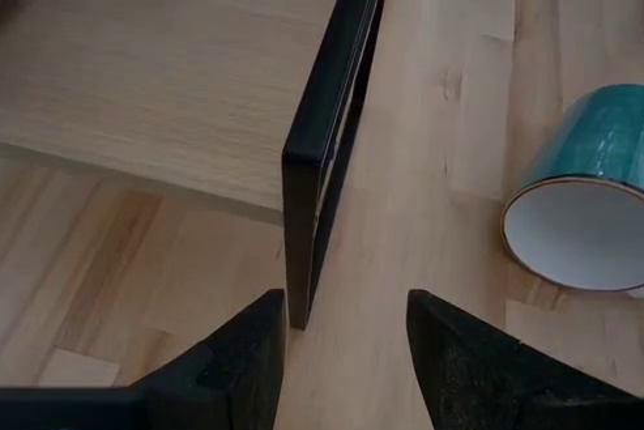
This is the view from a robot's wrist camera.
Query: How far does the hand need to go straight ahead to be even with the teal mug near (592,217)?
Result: 0.142 m
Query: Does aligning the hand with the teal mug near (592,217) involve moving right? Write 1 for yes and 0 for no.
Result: 1
